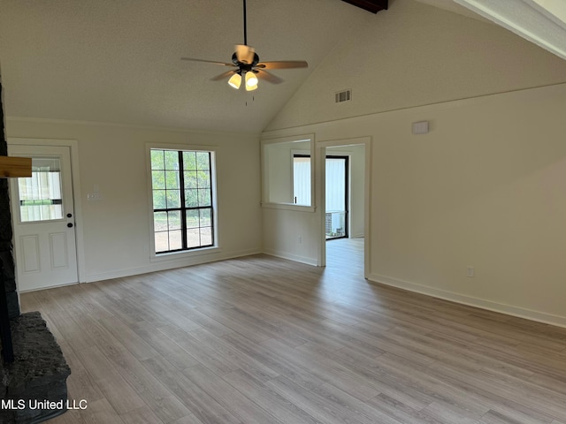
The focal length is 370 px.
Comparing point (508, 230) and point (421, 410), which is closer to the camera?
point (421, 410)

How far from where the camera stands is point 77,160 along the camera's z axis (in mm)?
5441

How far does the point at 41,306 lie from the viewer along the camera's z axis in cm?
462

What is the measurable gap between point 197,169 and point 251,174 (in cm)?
109

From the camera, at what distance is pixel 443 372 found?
2.96 metres

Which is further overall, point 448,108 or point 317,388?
point 448,108

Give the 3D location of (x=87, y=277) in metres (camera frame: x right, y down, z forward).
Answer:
(-2.95, 1.00, 5.64)

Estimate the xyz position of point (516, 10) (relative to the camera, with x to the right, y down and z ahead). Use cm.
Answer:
(96, -83, 153)

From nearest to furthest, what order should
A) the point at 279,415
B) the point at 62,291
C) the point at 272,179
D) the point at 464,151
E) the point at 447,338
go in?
the point at 279,415 → the point at 447,338 → the point at 464,151 → the point at 62,291 → the point at 272,179

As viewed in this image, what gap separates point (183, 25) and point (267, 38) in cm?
113

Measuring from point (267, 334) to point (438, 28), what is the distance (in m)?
4.01

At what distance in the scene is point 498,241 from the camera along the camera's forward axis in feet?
13.7

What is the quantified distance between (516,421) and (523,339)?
1.40 m

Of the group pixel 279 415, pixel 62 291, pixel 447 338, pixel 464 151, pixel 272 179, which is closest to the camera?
pixel 279 415

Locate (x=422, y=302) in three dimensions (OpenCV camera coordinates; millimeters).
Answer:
(1705, 1110, 4566)

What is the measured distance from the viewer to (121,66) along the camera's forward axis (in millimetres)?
4652

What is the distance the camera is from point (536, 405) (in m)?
2.53

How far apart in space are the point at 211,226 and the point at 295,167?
2.64 meters

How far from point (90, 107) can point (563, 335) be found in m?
6.25

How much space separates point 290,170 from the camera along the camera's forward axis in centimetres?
832

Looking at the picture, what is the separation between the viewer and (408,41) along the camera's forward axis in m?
4.74

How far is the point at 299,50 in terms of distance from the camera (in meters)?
5.39

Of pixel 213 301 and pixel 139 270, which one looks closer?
pixel 213 301
